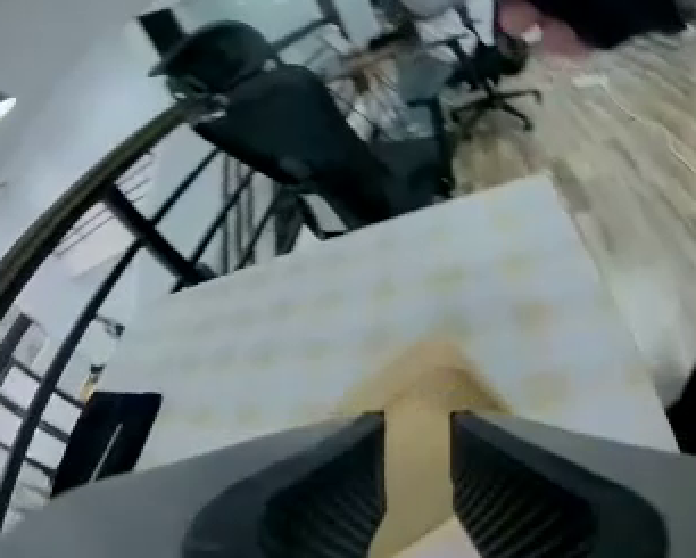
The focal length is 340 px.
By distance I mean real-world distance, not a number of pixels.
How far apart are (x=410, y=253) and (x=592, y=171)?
51.94 inches

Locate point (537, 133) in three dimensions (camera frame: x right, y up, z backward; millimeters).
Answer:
(986, 771, -1536)

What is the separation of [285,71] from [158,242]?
0.66 m

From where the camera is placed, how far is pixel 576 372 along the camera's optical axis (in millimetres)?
213

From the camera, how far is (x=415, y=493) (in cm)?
23.0

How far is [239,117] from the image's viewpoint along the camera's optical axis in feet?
2.65

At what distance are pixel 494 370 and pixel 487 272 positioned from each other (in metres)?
0.10

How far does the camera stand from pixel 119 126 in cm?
411.3

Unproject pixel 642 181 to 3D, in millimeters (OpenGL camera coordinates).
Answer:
(1145, 372, -1010)

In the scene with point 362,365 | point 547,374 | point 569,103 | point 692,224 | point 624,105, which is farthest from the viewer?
point 569,103

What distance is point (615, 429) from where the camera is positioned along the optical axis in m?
0.18

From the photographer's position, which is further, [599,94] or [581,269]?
[599,94]

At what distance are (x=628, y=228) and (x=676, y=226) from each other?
0.17 metres

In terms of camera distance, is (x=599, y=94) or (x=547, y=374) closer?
(x=547, y=374)

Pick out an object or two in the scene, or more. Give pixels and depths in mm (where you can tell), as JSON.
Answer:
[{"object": "checked tablecloth", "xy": [371, 304], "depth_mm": 372}, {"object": "yellow container", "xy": [419, 390]}]

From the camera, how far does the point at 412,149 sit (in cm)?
126.3

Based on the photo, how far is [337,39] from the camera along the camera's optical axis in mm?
1947

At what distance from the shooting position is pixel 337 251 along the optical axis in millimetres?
467
